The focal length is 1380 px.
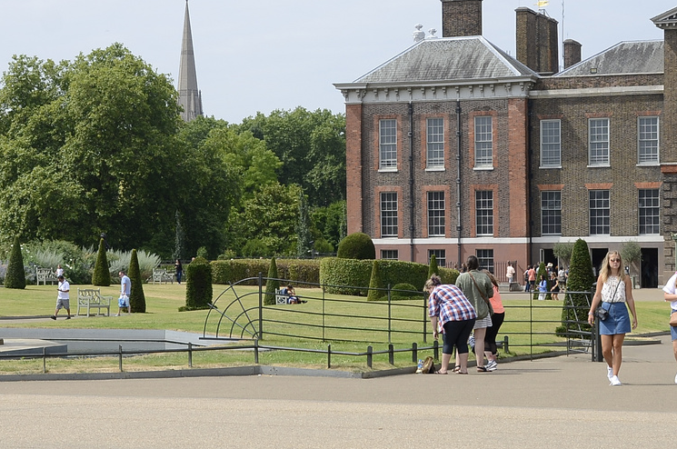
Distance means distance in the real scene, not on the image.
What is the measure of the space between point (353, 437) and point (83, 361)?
1112cm

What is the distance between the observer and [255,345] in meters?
20.9

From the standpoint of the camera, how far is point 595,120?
68.3 metres

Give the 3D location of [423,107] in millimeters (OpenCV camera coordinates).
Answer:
(4316, -5969, 70500)

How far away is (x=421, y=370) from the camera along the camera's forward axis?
66.4ft

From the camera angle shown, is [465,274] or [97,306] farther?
[97,306]

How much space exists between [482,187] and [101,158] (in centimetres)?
1915

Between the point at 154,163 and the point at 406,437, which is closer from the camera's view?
the point at 406,437

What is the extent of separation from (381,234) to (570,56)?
1517 cm

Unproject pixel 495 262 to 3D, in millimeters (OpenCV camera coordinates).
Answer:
(7897, 1895, 69327)

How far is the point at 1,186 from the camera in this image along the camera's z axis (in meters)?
70.1

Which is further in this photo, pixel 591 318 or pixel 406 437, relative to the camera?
pixel 591 318

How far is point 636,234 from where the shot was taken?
68023 mm

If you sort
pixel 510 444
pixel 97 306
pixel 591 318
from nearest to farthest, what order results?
pixel 510 444
pixel 591 318
pixel 97 306

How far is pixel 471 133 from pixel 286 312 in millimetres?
33444

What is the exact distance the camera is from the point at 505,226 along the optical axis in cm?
6927

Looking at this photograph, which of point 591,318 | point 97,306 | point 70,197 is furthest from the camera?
point 70,197

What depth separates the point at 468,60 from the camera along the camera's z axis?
70.3 meters

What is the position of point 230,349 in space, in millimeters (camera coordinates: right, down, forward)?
(-1701, 1964, 21635)

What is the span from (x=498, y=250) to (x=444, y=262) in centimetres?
296

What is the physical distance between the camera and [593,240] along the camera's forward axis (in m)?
68.5

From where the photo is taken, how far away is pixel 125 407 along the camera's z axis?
563 inches

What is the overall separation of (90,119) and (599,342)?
158 ft
